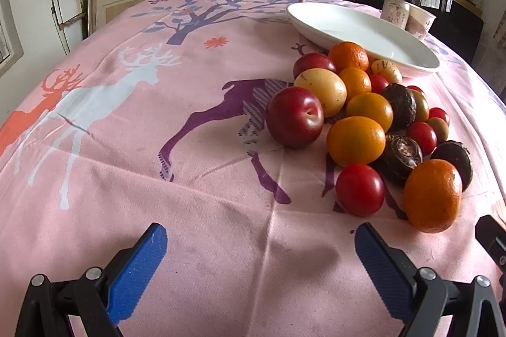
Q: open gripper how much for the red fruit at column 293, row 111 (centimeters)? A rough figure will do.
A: 4 centimeters
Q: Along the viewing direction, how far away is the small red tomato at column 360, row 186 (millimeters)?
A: 121 millimeters
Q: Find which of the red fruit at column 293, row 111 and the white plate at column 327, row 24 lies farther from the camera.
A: the white plate
